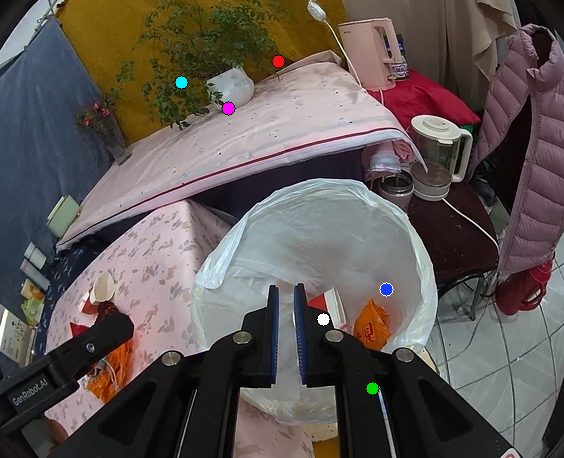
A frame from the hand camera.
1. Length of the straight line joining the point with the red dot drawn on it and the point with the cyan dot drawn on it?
411 millimetres
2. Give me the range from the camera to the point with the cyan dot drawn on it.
584 millimetres
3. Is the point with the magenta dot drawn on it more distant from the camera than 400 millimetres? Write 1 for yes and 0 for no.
1
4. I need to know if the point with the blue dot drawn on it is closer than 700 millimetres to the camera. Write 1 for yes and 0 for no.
1
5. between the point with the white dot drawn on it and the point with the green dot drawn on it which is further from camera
the point with the white dot drawn on it
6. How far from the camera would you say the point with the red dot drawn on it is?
756 millimetres
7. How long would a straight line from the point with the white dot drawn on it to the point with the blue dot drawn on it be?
249 millimetres
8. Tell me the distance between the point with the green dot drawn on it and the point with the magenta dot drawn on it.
788 millimetres
